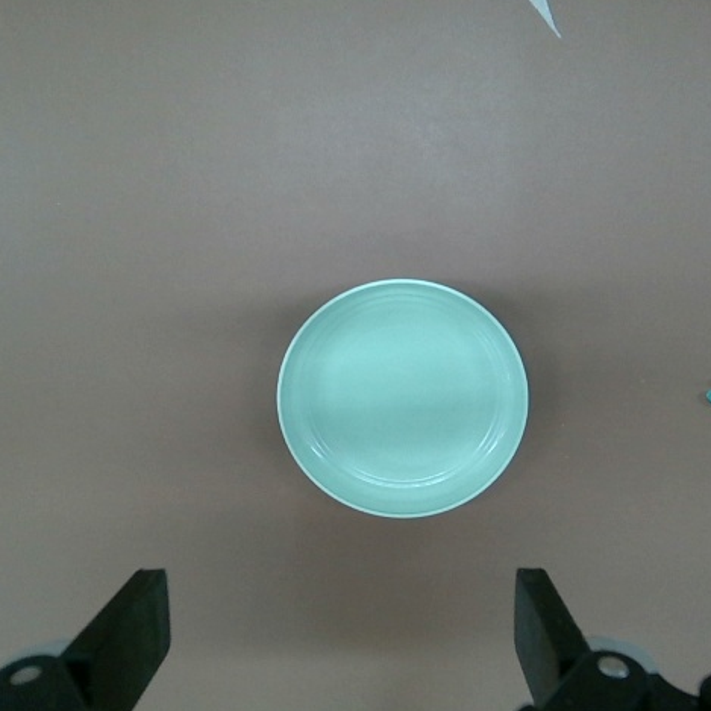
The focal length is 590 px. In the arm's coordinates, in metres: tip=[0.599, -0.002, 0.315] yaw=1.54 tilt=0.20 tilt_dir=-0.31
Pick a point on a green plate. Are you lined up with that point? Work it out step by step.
Green plate: pixel (404, 382)
Where the gripper would land: (388, 328)
Error right in the image ≈ 0.012 m
Error up in the image ≈ -0.045 m
Image right, in the arm's axes = (cos(yaw), sin(yaw)) = (cos(1.54), sin(1.54)) = (0.031, 1.000)
Image up, in the arm's axes = (-sin(yaw), cos(yaw)) = (-1.000, 0.031)
Move = error right · image right + error up · image up = 0.012 · (0.031, 1.000) + (-0.045) · (-1.000, 0.031) = (0.045, 0.011) m
Target = tip + move = (0.599, -0.002) + (0.045, 0.011) = (0.644, 0.009) m
Distance to move = √(0.045² + 0.011²) = 0.046 m
Lined up (within 0.02 m)? 0.046 ≥ 0.02, so no
